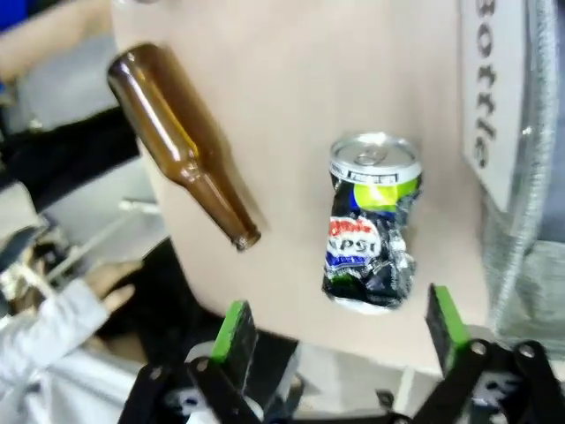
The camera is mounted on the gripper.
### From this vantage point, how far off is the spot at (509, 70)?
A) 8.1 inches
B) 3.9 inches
B

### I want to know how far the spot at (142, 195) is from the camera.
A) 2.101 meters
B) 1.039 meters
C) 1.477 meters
A

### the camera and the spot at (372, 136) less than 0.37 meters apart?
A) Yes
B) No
A

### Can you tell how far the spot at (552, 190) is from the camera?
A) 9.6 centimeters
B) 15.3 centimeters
B

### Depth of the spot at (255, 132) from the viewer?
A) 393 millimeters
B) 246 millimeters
B

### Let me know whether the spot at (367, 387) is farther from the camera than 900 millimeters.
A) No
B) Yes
B

